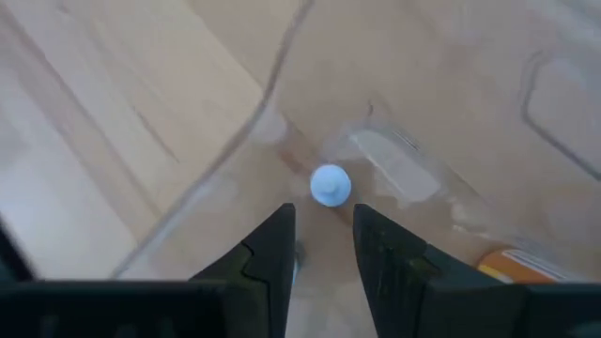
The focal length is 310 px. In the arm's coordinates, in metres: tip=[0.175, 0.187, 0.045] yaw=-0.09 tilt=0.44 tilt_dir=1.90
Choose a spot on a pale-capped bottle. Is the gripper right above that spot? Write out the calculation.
Pale-capped bottle: pixel (330, 184)
Spot straight below the gripper: (338, 207)
Gap right in the picture ≈ -0.005 m
Gap up in the picture ≈ 0.012 m
Picture right, in the arm's axes = (cos(yaw), sin(yaw)) = (cos(-0.09), sin(-0.09)) = (0.996, -0.090)
Picture up, in the arm's axes = (-sin(yaw), cos(yaw)) = (0.090, 0.996)
Move = gap right × picture right + gap up × picture up = -0.005 × (0.996, -0.090) + 0.012 × (0.090, 0.996) = (-0.004, 0.012) m
New position = tip + move = (0.175, 0.187) + (-0.004, 0.012) = (0.171, 0.199) m
Length of the move = √((-0.004)² + 0.012²) = 0.013 m
Lined up (within 0.02 m)? 0.013 < 0.02, so yes
